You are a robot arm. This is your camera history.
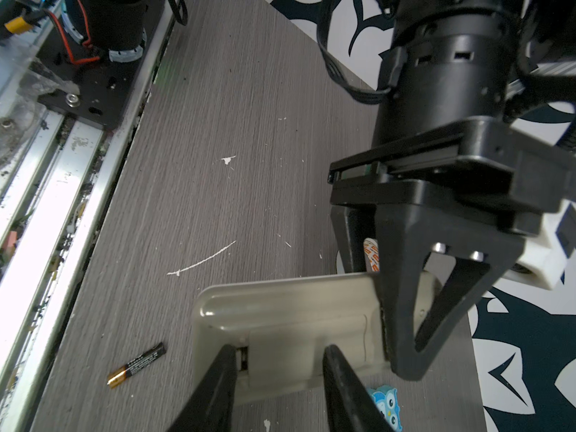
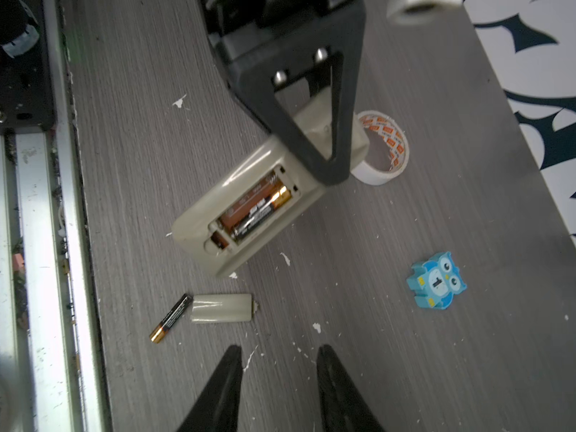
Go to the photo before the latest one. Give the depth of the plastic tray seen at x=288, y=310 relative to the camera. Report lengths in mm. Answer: 103
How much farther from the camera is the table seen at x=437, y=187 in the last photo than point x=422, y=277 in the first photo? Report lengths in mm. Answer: 240
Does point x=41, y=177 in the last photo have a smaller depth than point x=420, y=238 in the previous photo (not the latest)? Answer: no
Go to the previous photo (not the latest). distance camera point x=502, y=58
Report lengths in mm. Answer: 107
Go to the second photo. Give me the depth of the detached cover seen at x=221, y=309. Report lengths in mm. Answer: 229
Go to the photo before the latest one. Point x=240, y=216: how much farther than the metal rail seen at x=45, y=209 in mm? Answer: 101
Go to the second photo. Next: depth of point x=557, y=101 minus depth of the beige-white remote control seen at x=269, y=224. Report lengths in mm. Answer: 309
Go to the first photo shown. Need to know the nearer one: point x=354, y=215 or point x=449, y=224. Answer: point x=449, y=224
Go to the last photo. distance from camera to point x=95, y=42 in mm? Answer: 264
